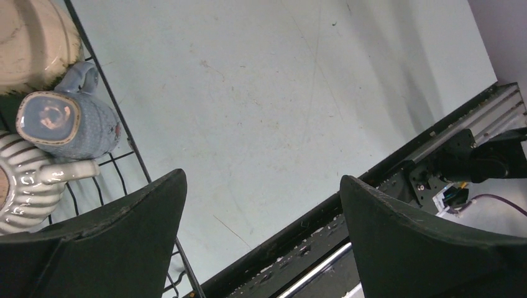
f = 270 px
Question: How far must I translate sideways so my jaws align with the handle @ x=82, y=71 in inches? Answer in a sentence.
Answer: The TCP must translate sideways to align with the handle @ x=82, y=71, by 6.7 inches left.

Question: Ignoring left-right and up-down, how far ahead of the fingers along the tool axis is the handle @ x=82, y=71 in inches? Answer in a sentence.
Answer: The gripper's remaining advance to be level with the handle @ x=82, y=71 is 5.3 inches.

